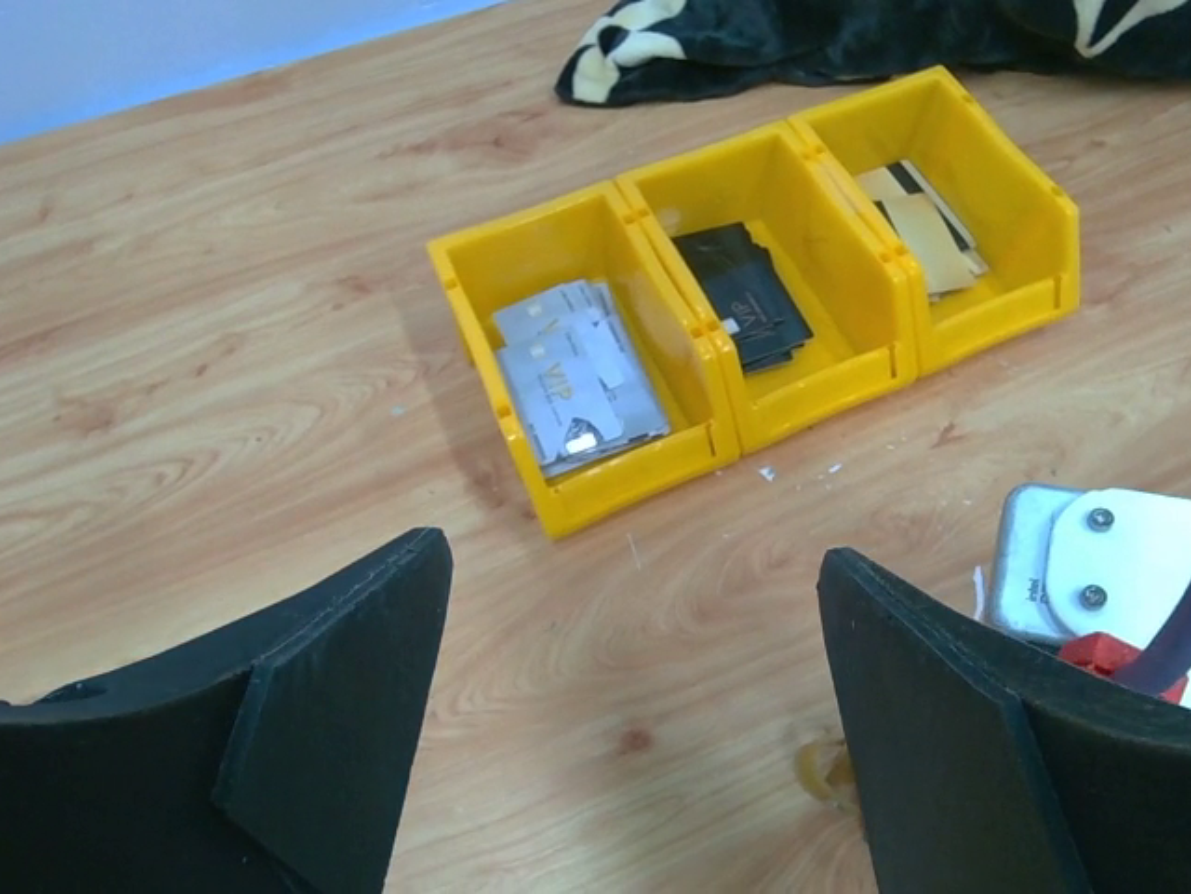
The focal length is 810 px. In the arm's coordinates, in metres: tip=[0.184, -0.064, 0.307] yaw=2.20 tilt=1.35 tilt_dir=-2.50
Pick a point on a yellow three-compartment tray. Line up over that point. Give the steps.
Yellow three-compartment tray: at (769, 181)
Spot straight below the gripper: (638, 756)
Offset right in the picture ~ 0.082 m
Offset up in the picture ~ 0.351 m
Picture right, in the arm's axes = (cos(yaw), sin(yaw)) = (cos(2.20), sin(2.20)) = (-0.589, 0.808)
Picture up, in the arm's axes = (-sin(yaw), cos(yaw)) = (-0.808, -0.589)
Move = offset right * picture right + offset up * picture up = 0.082 * (-0.589, 0.808) + 0.351 * (-0.808, -0.589) = (-0.332, -0.140) m
Goal = tip + move = (0.184, -0.064) + (-0.332, -0.140) = (-0.148, -0.204) m
Length of the move = sqrt((-0.332)**2 + (-0.140)**2) = 0.360 m
Lined up to begin with (within 0.02 m)? 0.360 >= 0.02, so no
